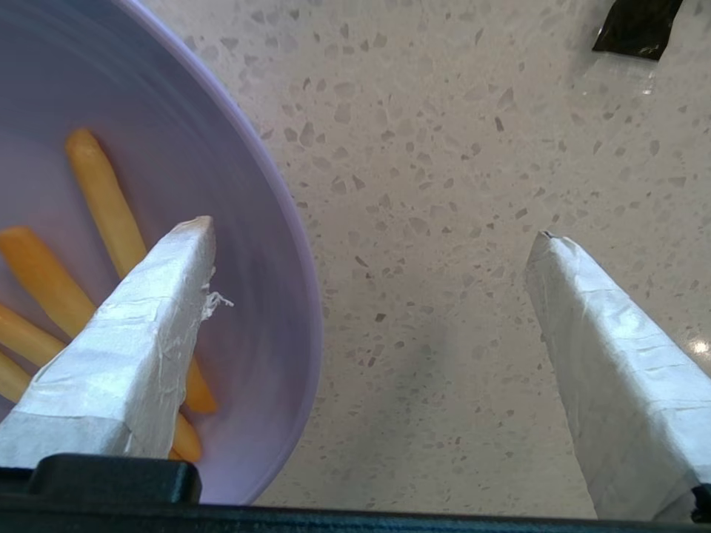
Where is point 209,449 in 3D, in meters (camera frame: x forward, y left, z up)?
(0.161, 0.050, -0.063)

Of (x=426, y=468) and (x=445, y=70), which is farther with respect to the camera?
(x=426, y=468)

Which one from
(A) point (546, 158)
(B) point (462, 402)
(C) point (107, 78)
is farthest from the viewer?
(B) point (462, 402)

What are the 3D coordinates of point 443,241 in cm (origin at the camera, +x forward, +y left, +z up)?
(14.9, -2.7, 0.8)

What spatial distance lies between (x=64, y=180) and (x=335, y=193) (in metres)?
0.074

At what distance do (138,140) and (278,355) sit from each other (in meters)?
0.075

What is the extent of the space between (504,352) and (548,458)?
6.0cm

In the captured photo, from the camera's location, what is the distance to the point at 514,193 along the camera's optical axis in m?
0.145

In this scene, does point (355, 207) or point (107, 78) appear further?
point (355, 207)

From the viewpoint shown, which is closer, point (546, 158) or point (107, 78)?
point (107, 78)

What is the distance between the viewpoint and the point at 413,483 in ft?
0.645

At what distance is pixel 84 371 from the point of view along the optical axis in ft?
0.248

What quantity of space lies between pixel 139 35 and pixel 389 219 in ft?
0.266

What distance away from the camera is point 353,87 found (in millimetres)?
127

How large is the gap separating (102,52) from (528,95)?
0.110 metres

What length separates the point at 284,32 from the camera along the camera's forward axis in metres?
0.119

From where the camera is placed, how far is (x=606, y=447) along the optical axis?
89 mm

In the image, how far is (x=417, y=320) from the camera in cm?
16.1

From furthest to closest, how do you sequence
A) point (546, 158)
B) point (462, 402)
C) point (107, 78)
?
point (462, 402) > point (546, 158) > point (107, 78)

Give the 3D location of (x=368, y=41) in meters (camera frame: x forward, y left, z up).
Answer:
(0.122, -0.003, 0.058)

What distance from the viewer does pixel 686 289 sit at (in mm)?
168

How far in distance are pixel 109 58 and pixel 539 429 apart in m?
0.190

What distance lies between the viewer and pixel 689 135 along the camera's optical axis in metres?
0.144
